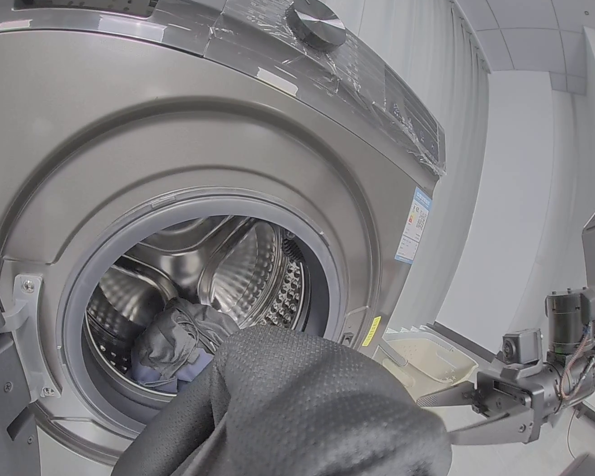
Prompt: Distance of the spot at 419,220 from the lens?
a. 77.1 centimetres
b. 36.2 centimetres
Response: b. 36.2 centimetres

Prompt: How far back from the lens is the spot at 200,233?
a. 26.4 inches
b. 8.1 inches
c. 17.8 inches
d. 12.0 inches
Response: c. 17.8 inches

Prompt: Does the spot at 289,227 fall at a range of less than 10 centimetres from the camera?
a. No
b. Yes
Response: a. No

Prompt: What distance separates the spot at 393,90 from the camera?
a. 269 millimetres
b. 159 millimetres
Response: a. 269 millimetres

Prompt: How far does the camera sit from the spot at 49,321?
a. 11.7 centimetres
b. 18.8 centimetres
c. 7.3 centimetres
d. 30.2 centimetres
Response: a. 11.7 centimetres

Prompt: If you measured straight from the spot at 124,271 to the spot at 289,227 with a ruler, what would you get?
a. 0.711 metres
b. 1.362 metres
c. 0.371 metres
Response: c. 0.371 metres

